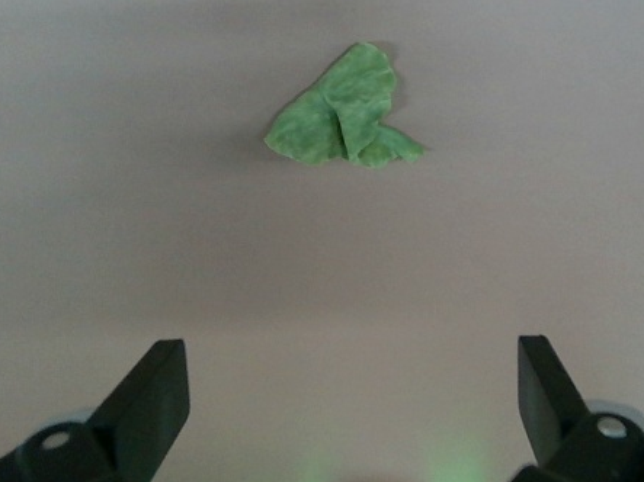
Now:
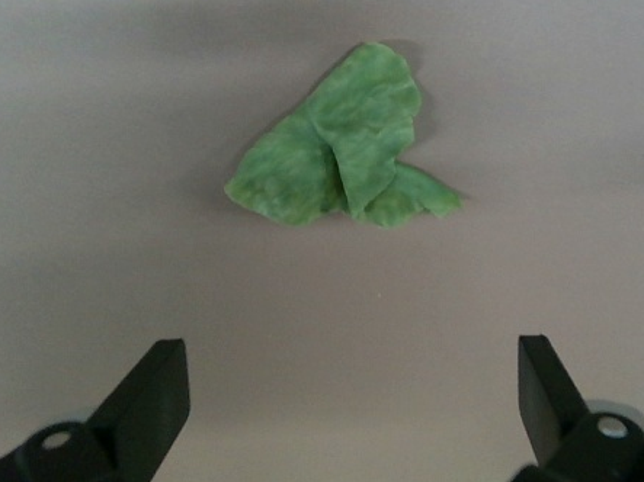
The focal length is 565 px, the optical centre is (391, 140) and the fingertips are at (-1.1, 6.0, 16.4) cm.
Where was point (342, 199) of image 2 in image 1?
[343, 148]
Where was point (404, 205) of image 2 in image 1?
[385, 153]
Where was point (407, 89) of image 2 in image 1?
[387, 74]
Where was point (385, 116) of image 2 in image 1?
[372, 92]
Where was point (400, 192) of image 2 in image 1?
[382, 144]
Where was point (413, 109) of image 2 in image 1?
[391, 87]
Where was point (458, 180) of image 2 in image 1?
[423, 137]
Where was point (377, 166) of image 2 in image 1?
[366, 125]
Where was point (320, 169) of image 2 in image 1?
[328, 127]
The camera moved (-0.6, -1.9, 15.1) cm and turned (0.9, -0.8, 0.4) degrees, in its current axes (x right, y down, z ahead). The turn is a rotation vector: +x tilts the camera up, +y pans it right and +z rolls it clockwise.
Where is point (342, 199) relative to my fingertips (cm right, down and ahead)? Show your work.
In image 1: (343, 148)
Lens distortion: small
With the camera's turn undone = (343, 148) rotated by (-0.9, 0.8, -0.4) degrees = (351, 157)
Shift in y = 157 - 199 = -42 px
Pixels from centre = 157 - 140 = 17 px
Depth = (focal length × move down - pixels from centre × move ahead) / shift = (565 × (-1.9) - 17 × 15.1) / (-42) = (-1073.5 - 256.7) / (-42) = -1330.2 / (-42) = 31.7 cm
Right of the camera = (x - centre x) × depth / focal length = (342 - 391) × 31.7 / 565 = -2.7 cm
Down from the camera = (y - centre y) × depth / focal length = (199 - 140) × 31.7 / 565 = 3.3 cm
From the fingertips = (right, down, depth) - fingertips = (-2.7, 3.3, 31.7) - (-1.1, 6.0, 16.4) = (-1.6, -2.7, 15.3) cm
If I closed now, would that point be between the fingertips? no
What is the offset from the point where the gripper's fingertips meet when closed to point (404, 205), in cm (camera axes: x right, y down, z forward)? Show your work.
In image 1: (385, 153)
Lens distortion: small
With the camera's turn undone = (385, 153) rotated by (-0.9, 0.8, -0.4) degrees = (393, 162)
Shift in y = 162 - 205 = -43 px
Pixels from centre = 162 - 140 = 22 px
Depth = (focal length × move down - pixels from centre × move ahead) / shift = (565 × (-1.9) - 22 × 15.1) / (-43) = (-1073.5 - 332.2) / (-43) = -1405.7 / (-43) = 32.7 cm
Right of the camera = (x - centre x) × depth / focal length = (404 - 391) × 32.7 / 565 = 0.8 cm
Down from the camera = (y - centre y) × depth / focal length = (205 - 140) × 32.7 / 565 = 3.8 cm
From the fingertips = (right, down, depth) - fingertips = (0.8, 3.8, 32.7) - (-1.1, 6.0, 16.4) = (1.9, -2.2, 16.3) cm
If I closed now, would that point be between the fingertips? no
